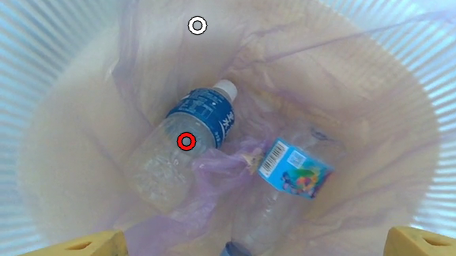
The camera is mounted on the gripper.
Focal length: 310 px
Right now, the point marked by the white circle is 212 mm from the gripper tips.
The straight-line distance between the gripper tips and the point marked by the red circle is 217 mm.
